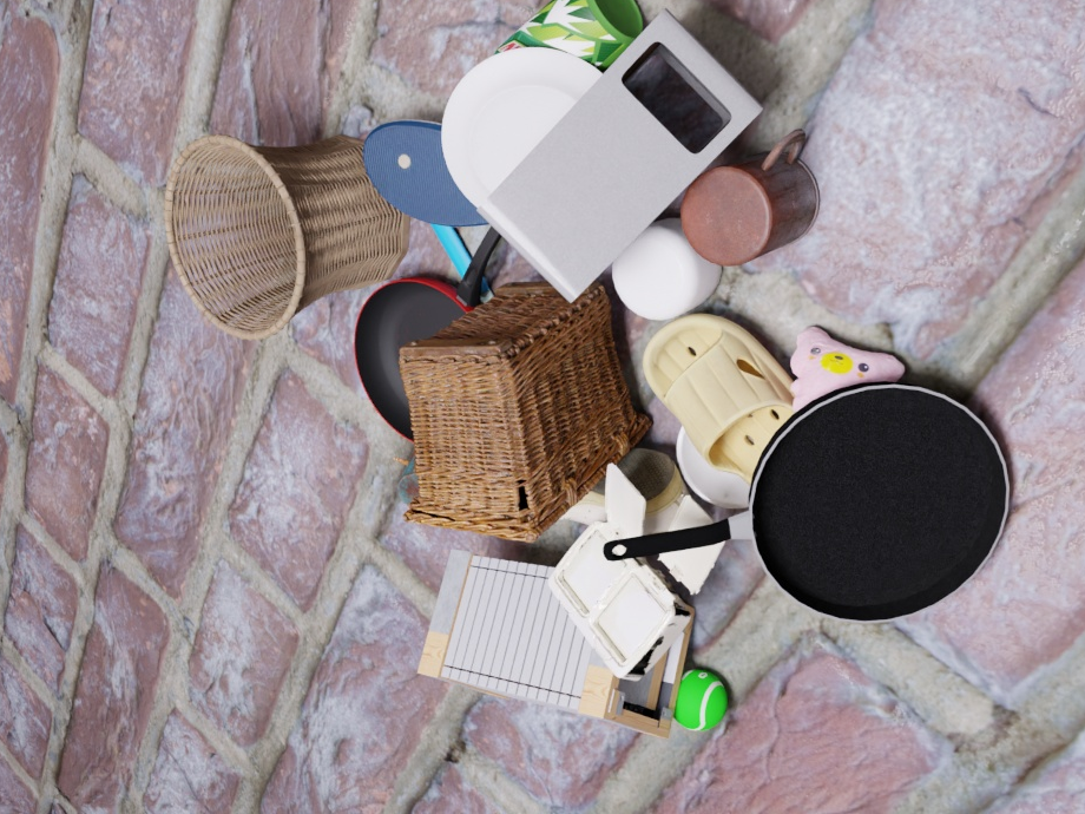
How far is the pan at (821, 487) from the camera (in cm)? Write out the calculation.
Edge pixels: (605, 553), (1006, 464)
Actual size ≈ 36.5 cm
Apparent size = √((1006 - 605)² + (553 - 464)²) = 411 px
Focal length ≈ 1080 px
Depth = focal length · actual size / apparent size = 1080 · 36.5 / 411 = 95.9 cm
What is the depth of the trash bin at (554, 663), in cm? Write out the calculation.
Edge pixels: (435, 609), (683, 672)
Actual size ≈ 28.4 cm
Apparent size = √((683 - 435)² + (672 - 609)²) = 256 px
Depth = focal length · actual size / apparent size = 1080 · 28.4 / 256 = 119.8 cm
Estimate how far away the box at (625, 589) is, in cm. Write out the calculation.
Edge pixels: (691, 500), (604, 666)
Actual size ≈ 18.2 cm
Apparent size = √((691 - 604)² + (666 - 500)²) = 187 px
Depth = focal length · actual size / apparent size = 1080 · 18.2 / 187 = 105.1 cm
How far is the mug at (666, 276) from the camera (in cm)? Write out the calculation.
Edge pixels: (626, 308), (693, 248)
Actual size ≈ 8.8 cm
Apparent size = √((693 - 626)² + (308 - 248)²) = 90 px
Depth = focal length · actual size / apparent size = 1080 · 8.8 / 90 = 105.6 cm
